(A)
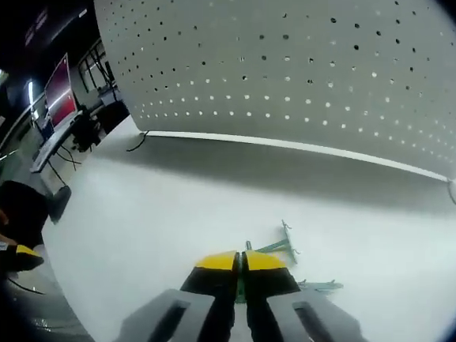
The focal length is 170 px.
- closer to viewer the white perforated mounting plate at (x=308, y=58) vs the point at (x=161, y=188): the white perforated mounting plate at (x=308, y=58)
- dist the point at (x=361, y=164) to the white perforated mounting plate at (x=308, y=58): 16 cm
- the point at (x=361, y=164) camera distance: 18 cm
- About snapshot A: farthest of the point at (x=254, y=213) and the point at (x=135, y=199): the point at (x=135, y=199)
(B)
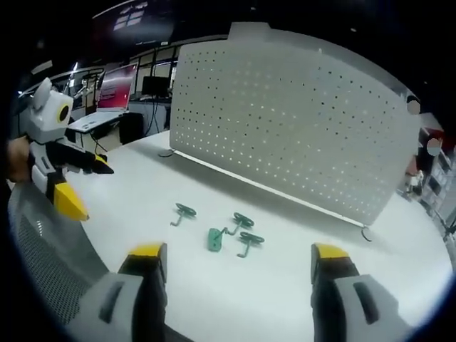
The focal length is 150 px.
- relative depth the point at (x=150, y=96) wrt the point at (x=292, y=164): 184 cm
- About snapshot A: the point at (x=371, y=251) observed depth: 11 cm
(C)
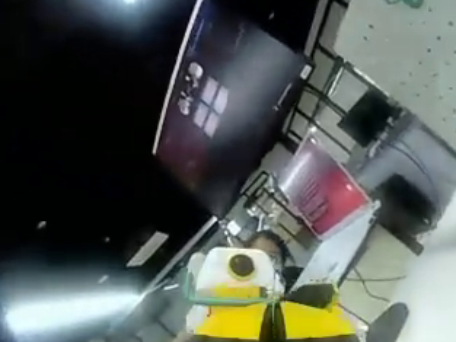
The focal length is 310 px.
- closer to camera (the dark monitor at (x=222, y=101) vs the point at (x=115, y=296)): the dark monitor at (x=222, y=101)
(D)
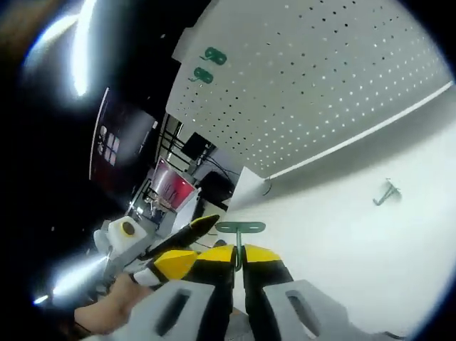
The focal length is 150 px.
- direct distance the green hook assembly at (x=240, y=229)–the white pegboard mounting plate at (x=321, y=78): 26 cm
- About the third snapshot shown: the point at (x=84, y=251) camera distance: 418 cm
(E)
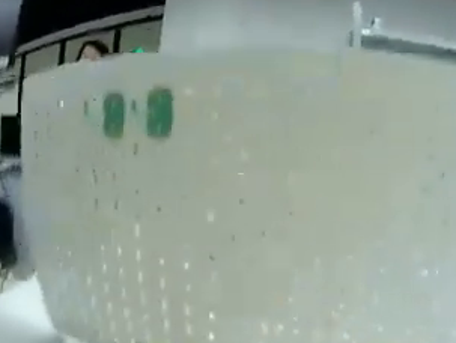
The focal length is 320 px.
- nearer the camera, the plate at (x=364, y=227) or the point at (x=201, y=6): the plate at (x=364, y=227)
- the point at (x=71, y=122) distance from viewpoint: 30 cm
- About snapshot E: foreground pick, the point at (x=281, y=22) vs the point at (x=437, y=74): the point at (x=437, y=74)
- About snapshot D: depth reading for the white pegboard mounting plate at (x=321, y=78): 18 cm
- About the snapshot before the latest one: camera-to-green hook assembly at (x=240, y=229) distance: 13 cm
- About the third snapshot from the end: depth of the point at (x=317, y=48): 457 cm
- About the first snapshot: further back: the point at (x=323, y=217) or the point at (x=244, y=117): the point at (x=244, y=117)
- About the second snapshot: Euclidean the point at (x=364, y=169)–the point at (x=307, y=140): 17 cm
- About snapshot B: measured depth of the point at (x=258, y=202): 35 cm
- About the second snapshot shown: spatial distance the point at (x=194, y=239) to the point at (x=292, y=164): 27 cm
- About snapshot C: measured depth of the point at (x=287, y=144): 653 cm
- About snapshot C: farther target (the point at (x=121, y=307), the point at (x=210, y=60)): the point at (x=121, y=307)
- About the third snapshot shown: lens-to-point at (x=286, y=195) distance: 101 cm
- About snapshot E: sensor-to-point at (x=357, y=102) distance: 21 cm
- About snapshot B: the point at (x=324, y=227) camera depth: 31 cm
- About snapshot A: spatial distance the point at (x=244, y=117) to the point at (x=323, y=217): 16 cm
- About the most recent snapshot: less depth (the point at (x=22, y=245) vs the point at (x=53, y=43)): the point at (x=22, y=245)
